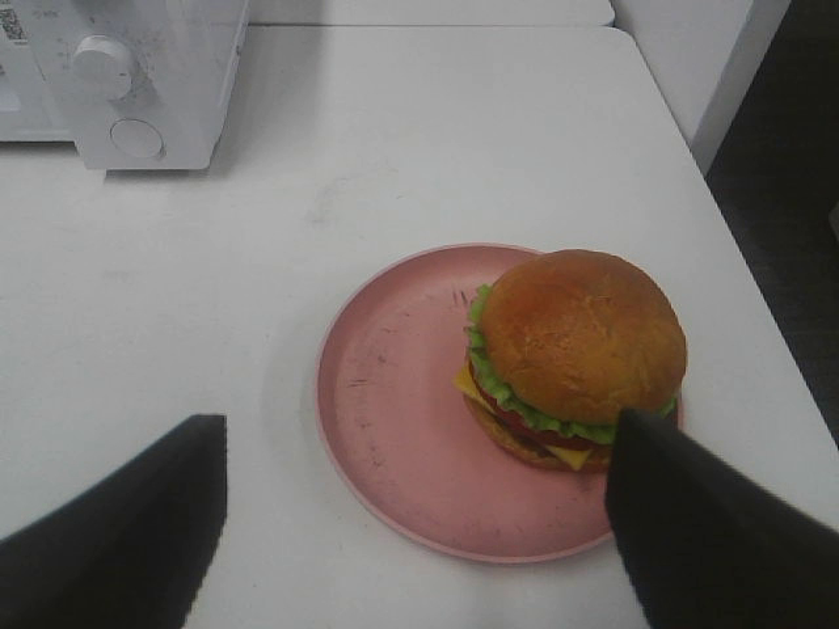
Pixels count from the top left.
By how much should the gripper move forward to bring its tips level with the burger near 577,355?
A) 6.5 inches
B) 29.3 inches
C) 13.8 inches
A
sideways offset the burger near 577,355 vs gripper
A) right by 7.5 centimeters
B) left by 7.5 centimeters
A
